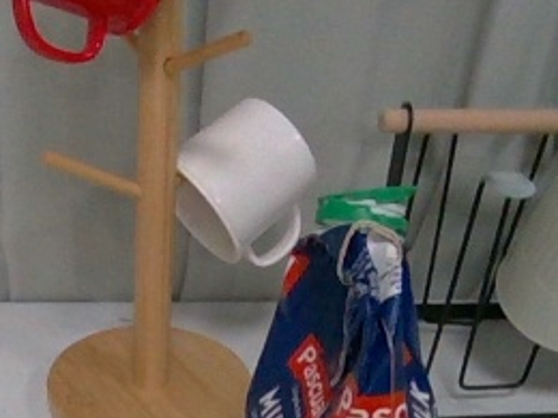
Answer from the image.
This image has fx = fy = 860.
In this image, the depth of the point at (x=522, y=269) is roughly 49.2 cm.
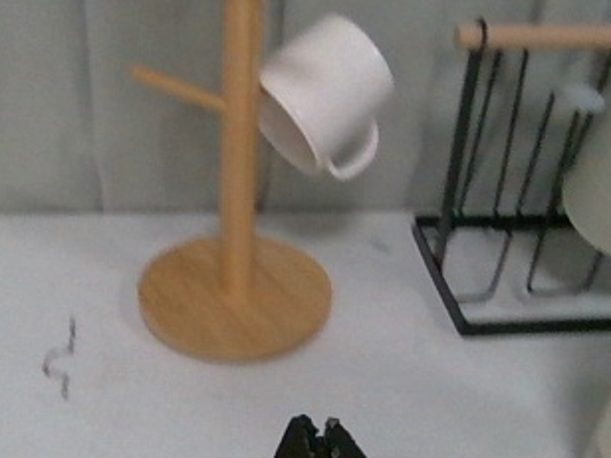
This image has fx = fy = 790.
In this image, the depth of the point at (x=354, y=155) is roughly 49.2 cm.
